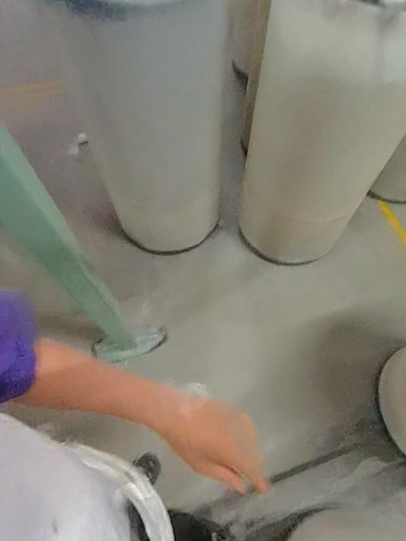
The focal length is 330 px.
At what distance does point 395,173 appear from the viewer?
1.683 metres

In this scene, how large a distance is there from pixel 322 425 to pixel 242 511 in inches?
16.71

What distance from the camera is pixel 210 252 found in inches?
63.14

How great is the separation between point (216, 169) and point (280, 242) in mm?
431

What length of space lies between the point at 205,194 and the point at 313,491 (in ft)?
4.080

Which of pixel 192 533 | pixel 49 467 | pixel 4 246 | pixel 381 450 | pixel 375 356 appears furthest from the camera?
pixel 4 246

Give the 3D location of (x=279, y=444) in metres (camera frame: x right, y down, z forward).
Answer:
(0.292, 0.667, 1.235)

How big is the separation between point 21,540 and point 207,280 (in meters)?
1.409

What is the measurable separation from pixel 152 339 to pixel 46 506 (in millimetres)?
1172

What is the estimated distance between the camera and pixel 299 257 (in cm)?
151.2

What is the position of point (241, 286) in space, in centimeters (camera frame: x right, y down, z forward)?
(18.6, 8.3, 157.9)

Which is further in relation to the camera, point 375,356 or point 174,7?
point 375,356

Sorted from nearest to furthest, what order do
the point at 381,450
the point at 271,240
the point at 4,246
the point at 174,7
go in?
the point at 174,7, the point at 381,450, the point at 271,240, the point at 4,246

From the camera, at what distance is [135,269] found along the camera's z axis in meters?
1.621

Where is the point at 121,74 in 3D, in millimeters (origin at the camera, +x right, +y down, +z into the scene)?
(-260, -624, 1089)

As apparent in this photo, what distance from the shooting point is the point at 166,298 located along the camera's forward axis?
5.288 ft

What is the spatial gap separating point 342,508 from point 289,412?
0.341m

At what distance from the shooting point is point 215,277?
1600 millimetres

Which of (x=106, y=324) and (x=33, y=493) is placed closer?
(x=33, y=493)

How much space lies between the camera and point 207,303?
159.6 cm

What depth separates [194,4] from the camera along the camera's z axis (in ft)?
2.647

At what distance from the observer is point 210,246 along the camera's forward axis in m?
1.600

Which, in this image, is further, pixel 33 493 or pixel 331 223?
pixel 331 223
